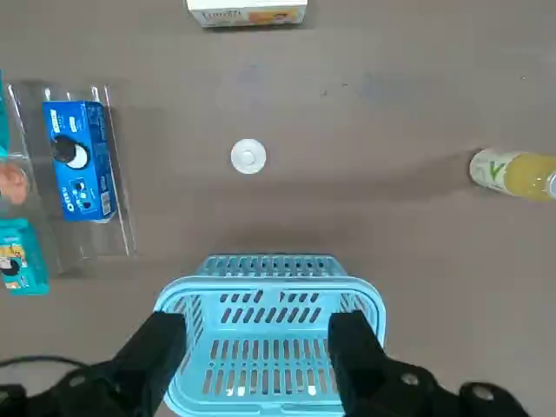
1. need width of the metal lid at (248, 156)
Report lengths in cm.
I'd put it at 6.0 centimetres.
2. Guess how far the metal lid at (248, 156) is from the lens. Report lengths in cm.
The camera is 56.6 centimetres from the metal lid at (248, 156).
